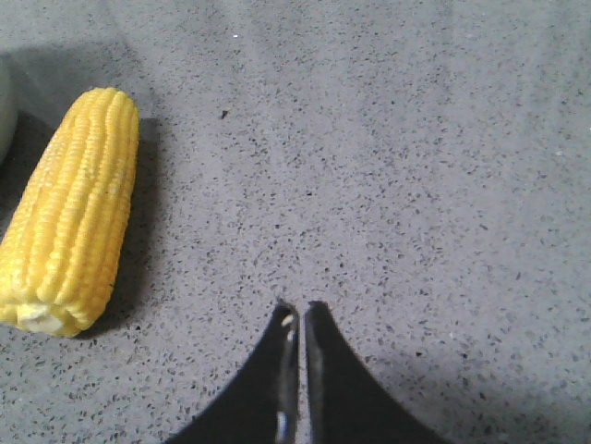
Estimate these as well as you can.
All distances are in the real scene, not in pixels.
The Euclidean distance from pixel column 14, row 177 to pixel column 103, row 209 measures 12.7 cm.
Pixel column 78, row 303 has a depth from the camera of 19.9 cm.
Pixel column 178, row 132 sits 30.7 cm from the camera.
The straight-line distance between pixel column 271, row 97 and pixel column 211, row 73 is 6.2 cm.
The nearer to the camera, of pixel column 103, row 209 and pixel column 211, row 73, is pixel column 103, row 209.
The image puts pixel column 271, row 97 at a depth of 31.4 cm.
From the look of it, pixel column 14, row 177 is 30.7 cm from the camera.
